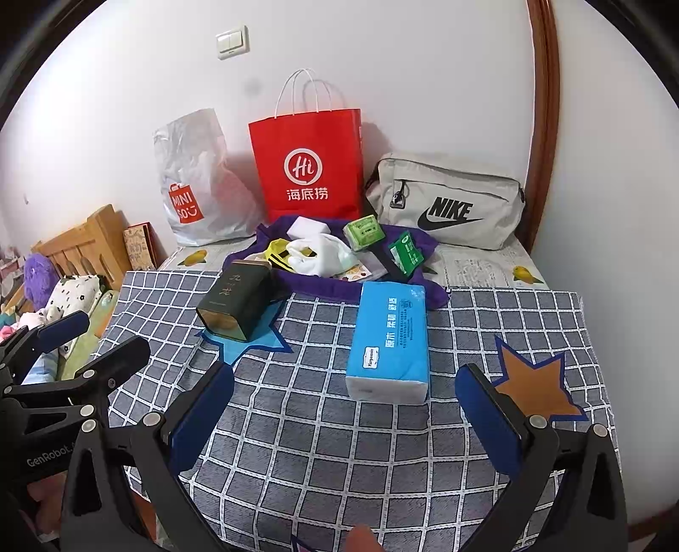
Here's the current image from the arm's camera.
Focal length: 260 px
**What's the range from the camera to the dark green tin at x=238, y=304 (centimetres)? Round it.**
Approximately 34 cm.

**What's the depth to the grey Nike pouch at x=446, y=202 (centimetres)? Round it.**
Somewhere near 49 cm.

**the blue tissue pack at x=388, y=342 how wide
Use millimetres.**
86 mm

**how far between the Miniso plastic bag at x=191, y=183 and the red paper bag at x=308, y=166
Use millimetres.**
Estimated: 259 mm.

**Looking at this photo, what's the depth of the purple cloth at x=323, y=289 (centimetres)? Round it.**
Close to 42 cm.

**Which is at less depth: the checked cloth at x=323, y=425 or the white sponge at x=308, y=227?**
The checked cloth, by the look of it.

